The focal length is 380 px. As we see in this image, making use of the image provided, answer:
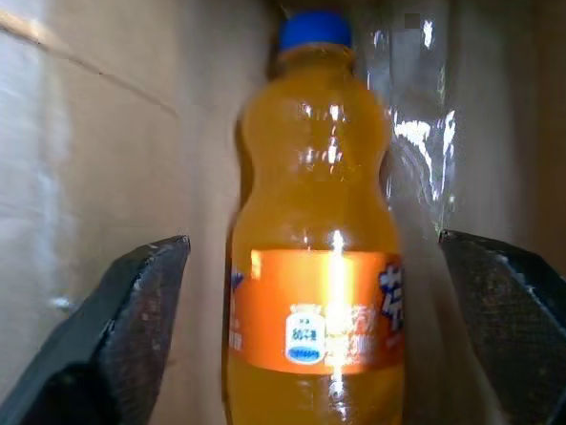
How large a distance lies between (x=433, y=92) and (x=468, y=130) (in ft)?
0.065

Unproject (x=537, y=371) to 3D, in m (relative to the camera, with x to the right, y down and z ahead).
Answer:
(0.045, 0.028, 0.067)

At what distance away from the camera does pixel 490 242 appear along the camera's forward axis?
87 mm

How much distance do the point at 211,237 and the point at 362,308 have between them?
0.055 m

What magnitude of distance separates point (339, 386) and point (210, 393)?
1.92 inches

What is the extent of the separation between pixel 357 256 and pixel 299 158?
3.5cm

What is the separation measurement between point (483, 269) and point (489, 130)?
7.6 cm

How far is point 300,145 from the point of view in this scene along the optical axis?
119 millimetres

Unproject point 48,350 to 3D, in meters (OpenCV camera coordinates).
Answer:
(-0.038, 0.022, 0.060)

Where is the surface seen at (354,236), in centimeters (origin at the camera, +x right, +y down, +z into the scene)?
(2.1, 0.7, 10.9)

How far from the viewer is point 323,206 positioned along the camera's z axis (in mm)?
112

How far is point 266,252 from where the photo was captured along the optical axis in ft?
0.362

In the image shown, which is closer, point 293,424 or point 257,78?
point 293,424

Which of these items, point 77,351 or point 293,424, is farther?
point 293,424

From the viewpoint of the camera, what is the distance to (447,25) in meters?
0.145

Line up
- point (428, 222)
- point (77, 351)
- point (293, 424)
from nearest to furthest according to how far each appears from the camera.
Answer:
point (77, 351)
point (293, 424)
point (428, 222)

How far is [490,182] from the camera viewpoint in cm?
13.6

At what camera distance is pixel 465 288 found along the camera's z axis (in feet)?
0.302

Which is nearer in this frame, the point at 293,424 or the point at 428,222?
the point at 293,424

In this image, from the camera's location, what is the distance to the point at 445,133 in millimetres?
143

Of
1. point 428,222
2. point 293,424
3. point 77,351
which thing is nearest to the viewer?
point 77,351

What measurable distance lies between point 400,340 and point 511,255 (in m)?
0.045

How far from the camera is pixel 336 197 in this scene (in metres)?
0.113
